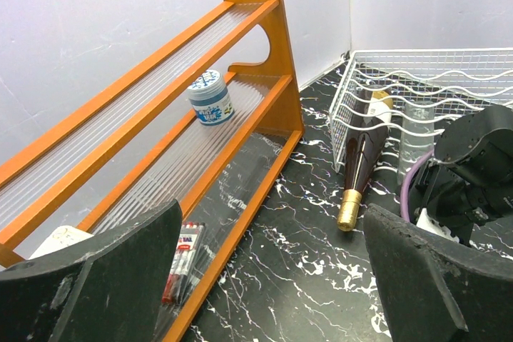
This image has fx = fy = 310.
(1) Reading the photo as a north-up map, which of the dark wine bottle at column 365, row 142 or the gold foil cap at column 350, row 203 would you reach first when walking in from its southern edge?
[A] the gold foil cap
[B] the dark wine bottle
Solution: [A] the gold foil cap
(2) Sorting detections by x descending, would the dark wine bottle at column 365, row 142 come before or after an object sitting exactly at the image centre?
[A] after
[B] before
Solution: [B] before
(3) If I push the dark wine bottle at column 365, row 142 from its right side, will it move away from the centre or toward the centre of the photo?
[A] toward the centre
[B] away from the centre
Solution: [A] toward the centre
